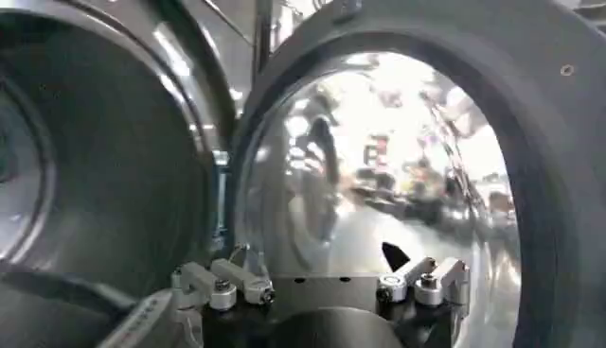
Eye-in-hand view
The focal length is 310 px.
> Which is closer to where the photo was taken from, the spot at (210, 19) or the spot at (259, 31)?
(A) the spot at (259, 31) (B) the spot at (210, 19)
(B)
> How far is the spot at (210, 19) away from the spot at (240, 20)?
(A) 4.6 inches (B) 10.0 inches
(A)
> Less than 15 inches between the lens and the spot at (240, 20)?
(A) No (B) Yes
(A)
